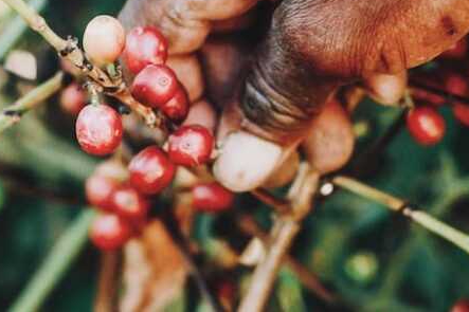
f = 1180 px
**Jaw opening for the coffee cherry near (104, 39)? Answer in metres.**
0.012 metres

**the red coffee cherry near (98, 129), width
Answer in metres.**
0.013 metres

